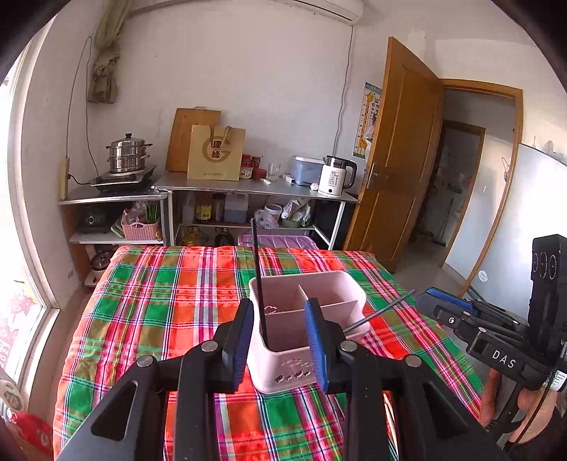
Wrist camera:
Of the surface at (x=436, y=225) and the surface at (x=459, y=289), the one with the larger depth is the surface at (x=436, y=225).
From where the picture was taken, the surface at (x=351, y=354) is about 7.3cm away.
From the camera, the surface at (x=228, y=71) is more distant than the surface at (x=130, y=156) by 15.5cm.
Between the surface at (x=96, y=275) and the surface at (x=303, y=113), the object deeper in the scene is the surface at (x=303, y=113).
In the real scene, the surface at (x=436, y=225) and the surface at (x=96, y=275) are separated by 448.7cm, point to point.
